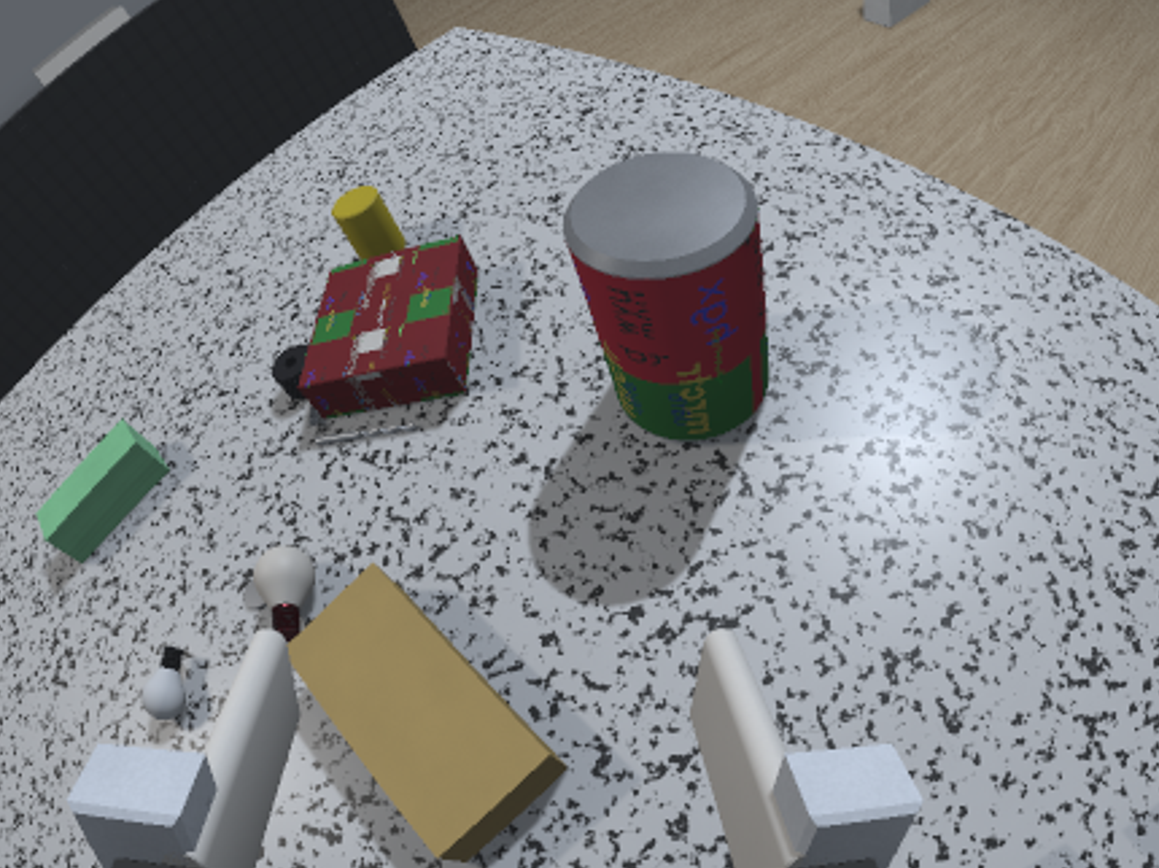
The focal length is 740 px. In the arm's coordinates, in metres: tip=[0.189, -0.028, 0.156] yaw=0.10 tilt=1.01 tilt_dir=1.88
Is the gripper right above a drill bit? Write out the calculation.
Drill bit: at (359, 435)
Where the gripper would land if lowered vertically: (633, 797)
Gap right in the image ≈ -0.130 m
Gap up in the image ≈ 0.194 m
Image right, in the arm's axes = (cos(yaw), sin(yaw)) = (cos(0.10), sin(0.10)) = (0.995, 0.100)
Image up, in the arm's axes = (-sin(yaw), cos(yaw)) = (-0.100, 0.995)
Move = gap right × image right + gap up × image up = -0.130 × (0.995, 0.100) + 0.194 × (-0.100, 0.995) = (-0.149, 0.180) m
Goal = tip + move = (0.189, -0.028) + (-0.149, 0.180) = (0.040, 0.152) m
Length of the move = √((-0.149)² + 0.180²) = 0.234 m
Lined up (within 0.02 m)? 0.234 ≥ 0.02, so no
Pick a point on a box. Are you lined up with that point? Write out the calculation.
Box: at (392, 330)
Where the gripper would land if lowered vertically: (633, 797)
Gap right in the image ≈ -0.101 m
Gap up in the image ≈ 0.236 m
Image right, in the arm's axes = (cos(yaw), sin(yaw)) = (cos(0.10), sin(0.10)) = (0.995, 0.100)
Image up, in the arm's axes = (-sin(yaw), cos(yaw)) = (-0.100, 0.995)
Move = gap right × image right + gap up × image up = -0.101 × (0.995, 0.100) + 0.236 × (-0.100, 0.995) = (-0.124, 0.225) m
Goal = tip + move = (0.189, -0.028) + (-0.124, 0.225) = (0.065, 0.197) m
Length of the move = √((-0.124)² + 0.225²) = 0.257 m
Lined up (within 0.02 m)? 0.257 ≥ 0.02, so no
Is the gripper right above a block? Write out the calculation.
Block: at (421, 718)
Where the gripper would land if lowered vertically: (633, 797)
Gap right in the image ≈ -0.074 m
Gap up in the image ≈ 0.031 m
Image right, in the arm's axes = (cos(yaw), sin(yaw)) = (cos(0.10), sin(0.10)) = (0.995, 0.100)
Image up, in the arm's axes = (-sin(yaw), cos(yaw)) = (-0.100, 0.995)
Move = gap right × image right + gap up × image up = -0.074 × (0.995, 0.100) + 0.031 × (-0.100, 0.995) = (-0.077, 0.023) m
Goal = tip + move = (0.189, -0.028) + (-0.077, 0.023) = (0.112, -0.005) m
Length of the move = √((-0.077)² + 0.023²) = 0.080 m
Lined up (within 0.02 m)? 0.080 ≥ 0.02, so no
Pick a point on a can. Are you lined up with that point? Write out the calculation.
Can: at (675, 289)
Where the gripper would land if lowered vertically: (633, 797)
Gap right in the image ≈ 0.044 m
Gap up in the image ≈ 0.150 m
Image right, in the arm's axes = (cos(yaw), sin(yaw)) = (cos(0.10), sin(0.10)) = (0.995, 0.100)
Image up, in the arm's axes = (-sin(yaw), cos(yaw)) = (-0.100, 0.995)
Move = gap right × image right + gap up × image up = 0.044 × (0.995, 0.100) + 0.150 × (-0.100, 0.995) = (0.029, 0.154) m
Goal = tip + move = (0.189, -0.028) + (0.029, 0.154) = (0.218, 0.126) m
Length of the move = √(0.029² + 0.154²) = 0.157 m
Lined up (within 0.02 m)? 0.157 ≥ 0.02, so no
